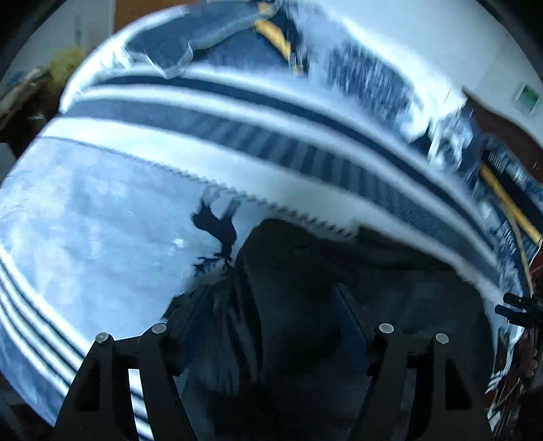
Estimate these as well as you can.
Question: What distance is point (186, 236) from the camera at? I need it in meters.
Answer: 0.184m

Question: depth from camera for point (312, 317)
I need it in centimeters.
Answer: 14.9cm

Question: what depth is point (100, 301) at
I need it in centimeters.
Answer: 13.2cm

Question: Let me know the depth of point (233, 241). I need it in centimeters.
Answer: 19.5cm

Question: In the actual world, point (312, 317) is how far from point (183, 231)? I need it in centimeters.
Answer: 13.7cm

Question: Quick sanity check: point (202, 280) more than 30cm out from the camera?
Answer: no

